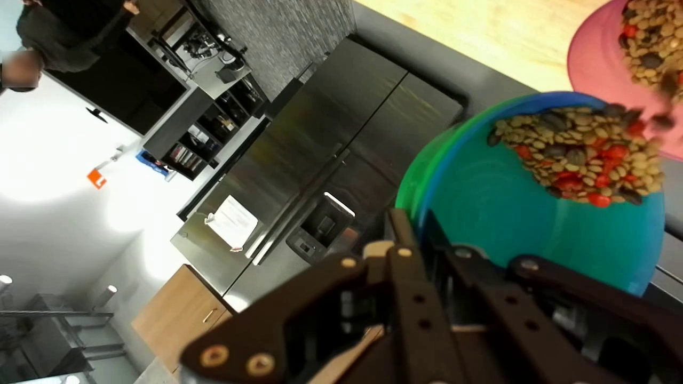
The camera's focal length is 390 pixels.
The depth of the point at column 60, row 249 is 3.67 m.
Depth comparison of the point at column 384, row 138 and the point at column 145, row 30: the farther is the point at column 145, row 30.
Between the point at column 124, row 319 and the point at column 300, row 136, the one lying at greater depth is the point at column 124, row 319.
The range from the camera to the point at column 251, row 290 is 2.51 m.
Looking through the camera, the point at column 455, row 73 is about 2.13 m away.
